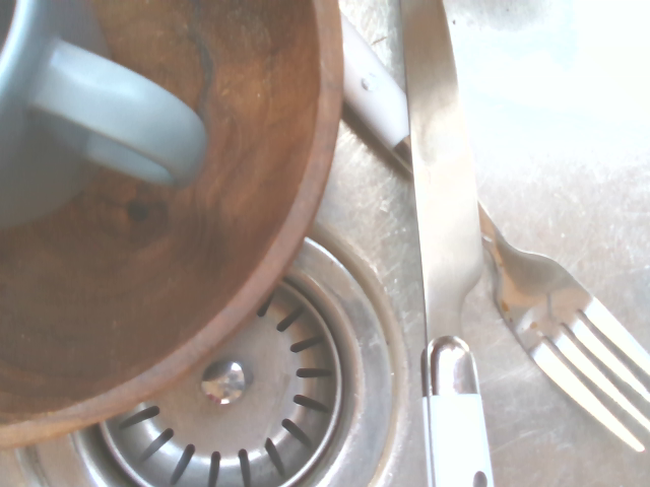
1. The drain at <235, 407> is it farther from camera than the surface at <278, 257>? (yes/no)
Yes
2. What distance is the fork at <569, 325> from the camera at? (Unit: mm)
Its depth is about 193 millimetres.
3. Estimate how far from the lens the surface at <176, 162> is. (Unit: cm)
12.1 centimetres or so.
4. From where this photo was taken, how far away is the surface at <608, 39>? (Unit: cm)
Estimated at 19.9 centimetres.
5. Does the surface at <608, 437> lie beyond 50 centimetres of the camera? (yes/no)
No
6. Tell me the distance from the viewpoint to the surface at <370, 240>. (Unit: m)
Depth: 0.195 metres.
